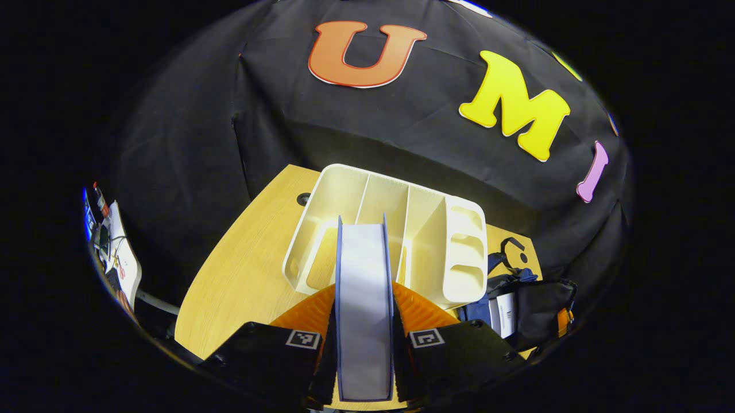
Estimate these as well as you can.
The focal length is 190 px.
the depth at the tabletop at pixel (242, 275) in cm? 29.0 centimeters
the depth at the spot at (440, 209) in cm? 34.8 centimeters
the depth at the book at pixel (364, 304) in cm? 10.1 centimeters
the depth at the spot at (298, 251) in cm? 27.6 centimeters
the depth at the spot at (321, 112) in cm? 43.1 centimeters
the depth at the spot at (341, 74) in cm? 34.5 centimeters
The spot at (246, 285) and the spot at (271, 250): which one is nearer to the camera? the spot at (246, 285)
